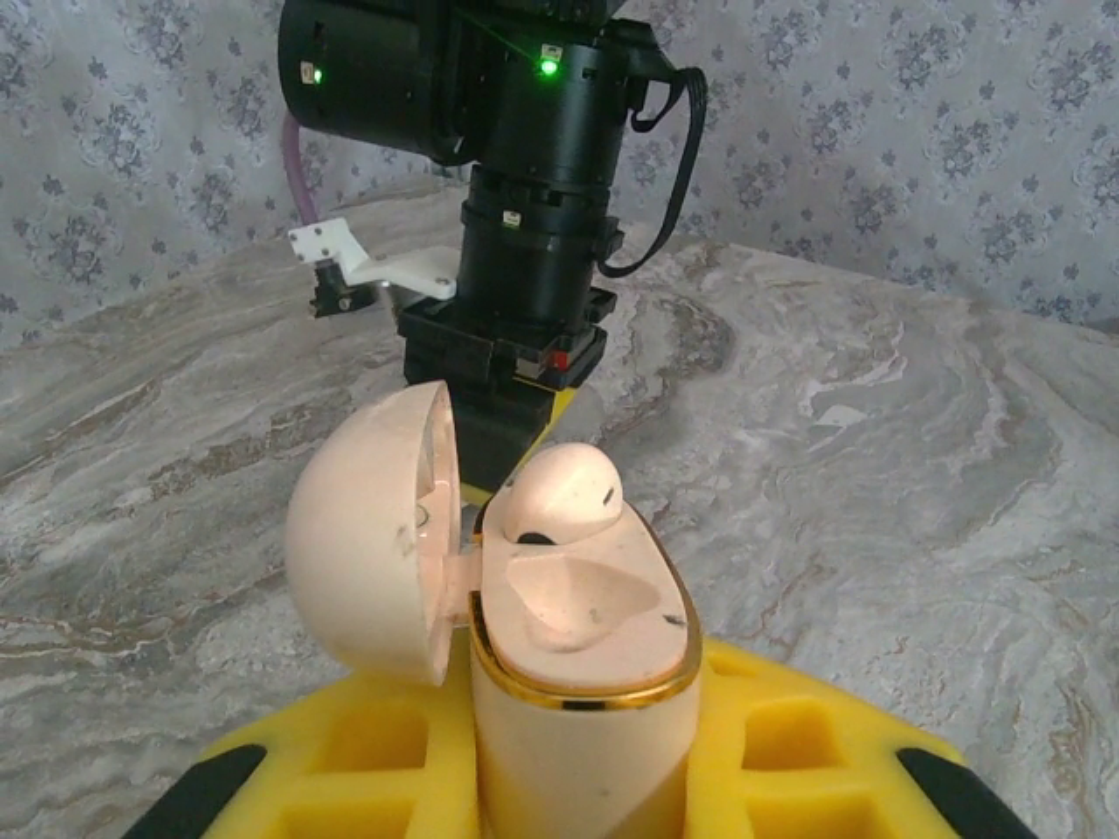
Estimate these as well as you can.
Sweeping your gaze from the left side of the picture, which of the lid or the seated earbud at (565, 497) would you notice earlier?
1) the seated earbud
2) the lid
2)
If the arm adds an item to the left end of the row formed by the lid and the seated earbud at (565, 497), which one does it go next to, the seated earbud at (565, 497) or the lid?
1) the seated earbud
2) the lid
2)
